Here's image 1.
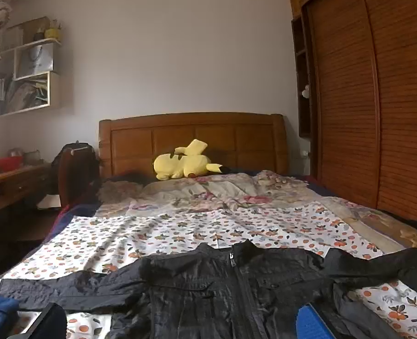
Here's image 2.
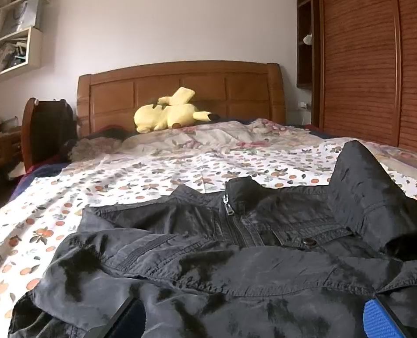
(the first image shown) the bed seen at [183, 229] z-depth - 1.10 m
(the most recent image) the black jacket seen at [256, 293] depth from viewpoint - 0.23 m
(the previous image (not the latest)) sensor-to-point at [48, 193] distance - 1.87 m
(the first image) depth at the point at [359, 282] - 0.59 m
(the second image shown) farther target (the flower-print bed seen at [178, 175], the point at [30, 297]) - The flower-print bed seen at [178, 175]
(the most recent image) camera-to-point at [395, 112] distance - 0.96 m
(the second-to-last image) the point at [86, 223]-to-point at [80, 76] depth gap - 0.91 m
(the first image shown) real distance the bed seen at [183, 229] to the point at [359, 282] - 0.70 m
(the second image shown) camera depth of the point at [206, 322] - 0.19 m
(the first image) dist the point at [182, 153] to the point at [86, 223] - 1.01 m
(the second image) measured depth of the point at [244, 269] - 0.27 m
